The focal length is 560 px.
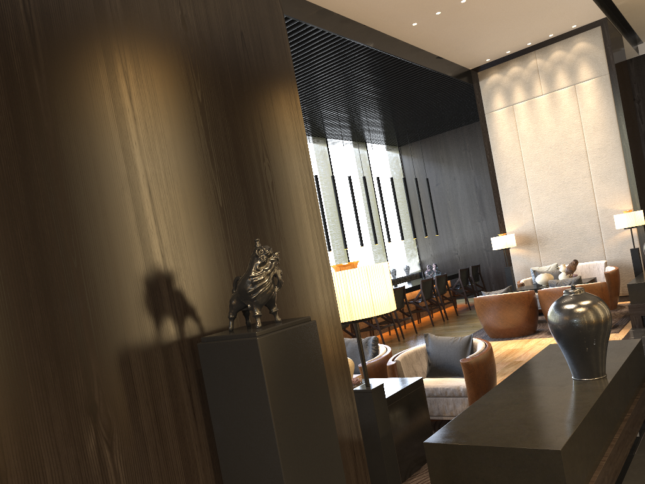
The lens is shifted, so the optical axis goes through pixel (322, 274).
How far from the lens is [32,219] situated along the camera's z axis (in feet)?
4.23

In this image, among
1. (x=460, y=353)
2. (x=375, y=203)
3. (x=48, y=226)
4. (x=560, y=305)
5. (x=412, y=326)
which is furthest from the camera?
(x=375, y=203)

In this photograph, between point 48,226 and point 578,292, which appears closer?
point 48,226

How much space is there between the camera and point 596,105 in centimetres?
838

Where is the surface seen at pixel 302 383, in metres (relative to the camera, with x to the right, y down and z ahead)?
(-0.05, 0.29, 1.50)

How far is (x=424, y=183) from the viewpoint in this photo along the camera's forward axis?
13522 millimetres

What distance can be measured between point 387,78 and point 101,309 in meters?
7.76

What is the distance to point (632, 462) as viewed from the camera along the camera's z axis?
3.01m

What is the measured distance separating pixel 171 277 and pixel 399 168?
12.8 meters

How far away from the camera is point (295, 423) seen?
4.79ft

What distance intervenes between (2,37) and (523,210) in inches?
351

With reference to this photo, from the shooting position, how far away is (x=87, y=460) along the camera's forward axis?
1.31 meters

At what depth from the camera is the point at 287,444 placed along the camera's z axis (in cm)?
142

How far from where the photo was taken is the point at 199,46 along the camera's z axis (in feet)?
5.81

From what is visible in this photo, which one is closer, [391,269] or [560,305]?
[560,305]

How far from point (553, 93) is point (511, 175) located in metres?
1.39

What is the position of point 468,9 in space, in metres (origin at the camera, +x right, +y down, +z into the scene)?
(1.83, -3.32, 6.96)

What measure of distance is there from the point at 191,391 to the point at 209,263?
1.25 feet

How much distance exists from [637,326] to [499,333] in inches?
62.2

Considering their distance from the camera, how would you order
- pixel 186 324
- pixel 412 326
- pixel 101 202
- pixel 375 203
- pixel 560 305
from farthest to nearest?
pixel 375 203
pixel 412 326
pixel 560 305
pixel 186 324
pixel 101 202

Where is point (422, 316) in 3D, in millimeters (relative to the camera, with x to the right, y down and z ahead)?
(1984, 827, 11082)

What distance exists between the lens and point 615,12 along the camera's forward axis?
28.1 ft

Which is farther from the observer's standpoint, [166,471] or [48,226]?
[166,471]
